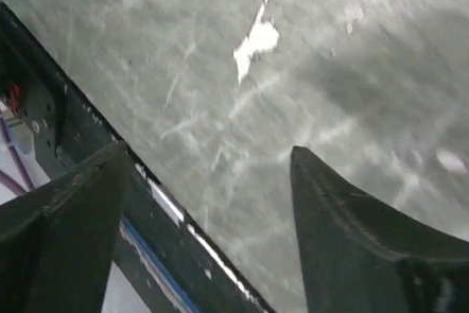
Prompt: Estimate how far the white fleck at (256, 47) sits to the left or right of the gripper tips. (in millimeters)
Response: 18 millimeters to the right

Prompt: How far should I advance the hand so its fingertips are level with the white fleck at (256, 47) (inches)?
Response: approx. 2.1 inches

